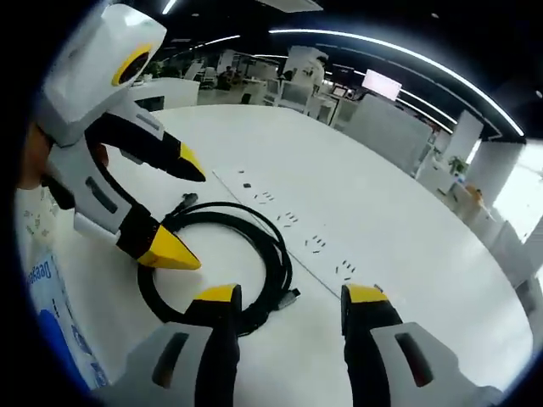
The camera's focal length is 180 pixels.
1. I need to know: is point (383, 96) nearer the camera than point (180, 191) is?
no
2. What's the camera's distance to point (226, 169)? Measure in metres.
0.249 meters
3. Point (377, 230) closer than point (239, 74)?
yes
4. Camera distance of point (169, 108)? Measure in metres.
1.324 meters
